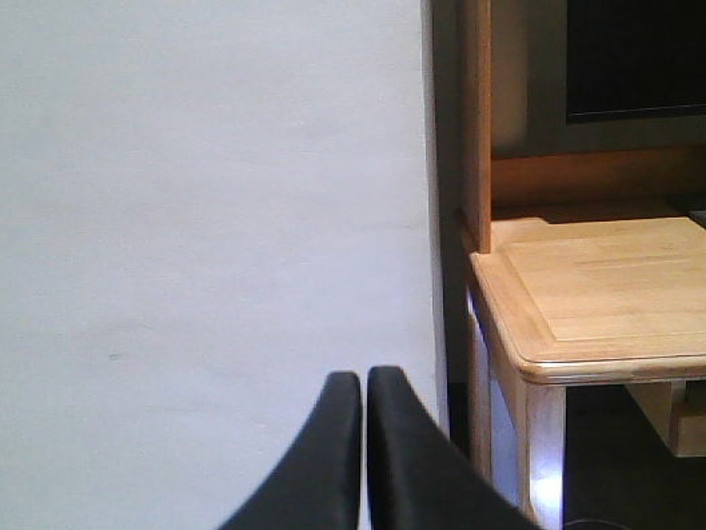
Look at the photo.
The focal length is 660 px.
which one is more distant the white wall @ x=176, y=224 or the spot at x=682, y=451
The more distant is the white wall @ x=176, y=224.
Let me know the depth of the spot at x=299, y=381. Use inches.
Somewhere near 36.8 in.
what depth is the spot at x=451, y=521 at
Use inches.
It's about 2.9 in away.
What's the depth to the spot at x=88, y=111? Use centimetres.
About 80.8 cm from the camera.
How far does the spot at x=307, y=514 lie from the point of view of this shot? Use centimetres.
7.4 cm from the camera.
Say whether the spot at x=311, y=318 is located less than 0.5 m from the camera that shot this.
no
